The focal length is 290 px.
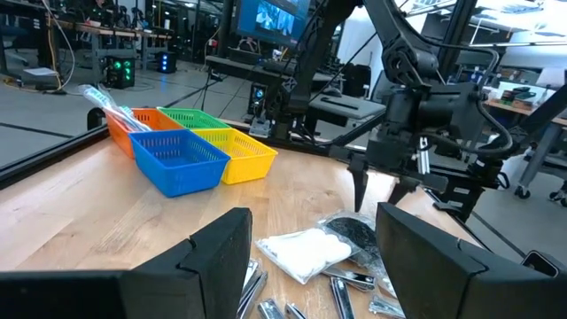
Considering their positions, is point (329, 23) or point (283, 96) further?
point (283, 96)

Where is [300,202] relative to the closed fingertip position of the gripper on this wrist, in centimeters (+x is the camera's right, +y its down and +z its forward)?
(1.6, 5.2, 40.2)

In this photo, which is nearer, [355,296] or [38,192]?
[355,296]

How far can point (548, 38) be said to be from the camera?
359.3cm

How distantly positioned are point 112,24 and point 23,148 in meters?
2.365

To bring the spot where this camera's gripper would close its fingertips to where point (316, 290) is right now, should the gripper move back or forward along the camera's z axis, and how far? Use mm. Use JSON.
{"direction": "forward", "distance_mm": 214}

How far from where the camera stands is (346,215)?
1.503ft

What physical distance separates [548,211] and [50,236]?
4564 millimetres

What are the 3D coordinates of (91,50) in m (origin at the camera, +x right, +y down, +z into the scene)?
(-2.916, -1.689, 4.264)

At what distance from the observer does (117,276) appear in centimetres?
3.6

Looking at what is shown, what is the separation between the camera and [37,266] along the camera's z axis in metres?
0.278

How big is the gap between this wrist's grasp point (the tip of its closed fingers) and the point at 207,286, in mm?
55

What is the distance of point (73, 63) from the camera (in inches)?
166.86

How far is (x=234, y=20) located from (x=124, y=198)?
1107 mm

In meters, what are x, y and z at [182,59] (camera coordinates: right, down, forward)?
(-1.665, -1.661, 4.621)

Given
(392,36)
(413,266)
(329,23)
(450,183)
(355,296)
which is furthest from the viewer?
(450,183)

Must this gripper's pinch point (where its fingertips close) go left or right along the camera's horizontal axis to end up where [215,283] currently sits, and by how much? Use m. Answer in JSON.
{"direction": "left", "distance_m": 0.027}

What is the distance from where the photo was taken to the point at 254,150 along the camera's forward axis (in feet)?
1.973

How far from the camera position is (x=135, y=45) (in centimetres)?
443.4

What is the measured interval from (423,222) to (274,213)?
0.381 meters

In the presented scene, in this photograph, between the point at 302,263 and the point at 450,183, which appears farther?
the point at 450,183

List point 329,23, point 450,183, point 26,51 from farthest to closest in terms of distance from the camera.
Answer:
point 26,51 > point 450,183 > point 329,23

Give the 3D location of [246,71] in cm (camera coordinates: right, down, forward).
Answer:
(-18.4, -42.8, 134.5)

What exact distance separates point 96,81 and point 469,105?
5151 millimetres

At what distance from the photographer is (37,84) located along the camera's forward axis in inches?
146.91

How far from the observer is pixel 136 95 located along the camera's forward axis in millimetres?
3856

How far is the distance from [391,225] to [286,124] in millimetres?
694
